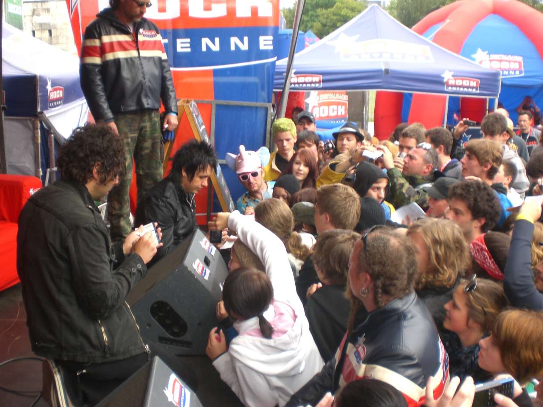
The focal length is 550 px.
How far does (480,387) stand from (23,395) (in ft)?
8.38

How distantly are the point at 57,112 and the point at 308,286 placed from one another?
6492 millimetres

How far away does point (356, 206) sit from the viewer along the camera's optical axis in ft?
11.8

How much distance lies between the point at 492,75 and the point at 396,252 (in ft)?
27.8

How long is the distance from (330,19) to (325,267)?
186 feet

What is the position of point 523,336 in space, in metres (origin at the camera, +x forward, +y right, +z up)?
(2.08, 0.94, -0.50)

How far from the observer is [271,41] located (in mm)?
6488

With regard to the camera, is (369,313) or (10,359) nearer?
(369,313)

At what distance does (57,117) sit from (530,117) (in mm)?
8154

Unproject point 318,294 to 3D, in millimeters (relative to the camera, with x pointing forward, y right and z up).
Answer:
(2885, 242, -473)

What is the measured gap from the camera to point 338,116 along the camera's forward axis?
56.7 ft

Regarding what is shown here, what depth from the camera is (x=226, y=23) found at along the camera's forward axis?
6375 mm

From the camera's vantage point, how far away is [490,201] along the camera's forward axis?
11.1ft

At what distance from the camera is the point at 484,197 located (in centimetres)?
337

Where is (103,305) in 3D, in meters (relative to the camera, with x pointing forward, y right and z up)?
(2.35, -0.71, -0.43)

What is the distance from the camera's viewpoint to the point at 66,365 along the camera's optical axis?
247 centimetres

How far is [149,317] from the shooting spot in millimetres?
3220

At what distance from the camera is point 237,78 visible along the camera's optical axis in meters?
6.53

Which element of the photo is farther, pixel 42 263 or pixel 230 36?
pixel 230 36

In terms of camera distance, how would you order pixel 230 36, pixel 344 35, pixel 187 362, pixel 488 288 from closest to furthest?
pixel 488 288 → pixel 187 362 → pixel 230 36 → pixel 344 35

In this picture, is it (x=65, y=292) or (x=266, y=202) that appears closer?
(x=65, y=292)

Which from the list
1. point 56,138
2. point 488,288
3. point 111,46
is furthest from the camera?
point 56,138

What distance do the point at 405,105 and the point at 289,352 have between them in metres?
13.3
